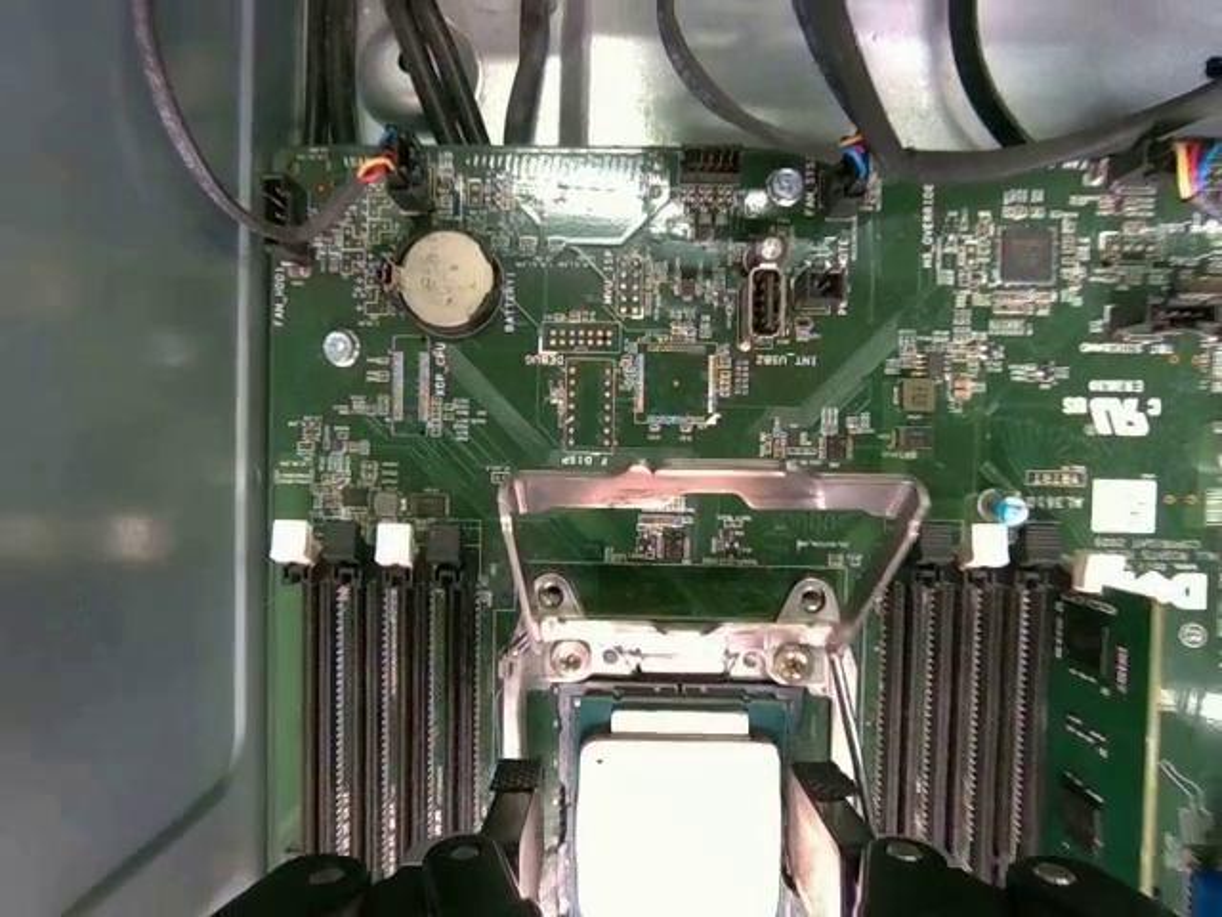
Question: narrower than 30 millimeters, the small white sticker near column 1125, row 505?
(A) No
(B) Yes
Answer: B

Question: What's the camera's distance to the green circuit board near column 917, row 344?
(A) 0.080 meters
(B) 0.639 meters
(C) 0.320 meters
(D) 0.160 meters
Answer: D

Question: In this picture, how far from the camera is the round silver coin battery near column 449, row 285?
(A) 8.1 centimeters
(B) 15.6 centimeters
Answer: B

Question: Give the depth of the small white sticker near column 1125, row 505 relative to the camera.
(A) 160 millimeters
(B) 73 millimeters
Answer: A

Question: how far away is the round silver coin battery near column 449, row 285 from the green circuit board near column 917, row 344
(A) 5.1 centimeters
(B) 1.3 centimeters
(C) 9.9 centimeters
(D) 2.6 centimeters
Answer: C

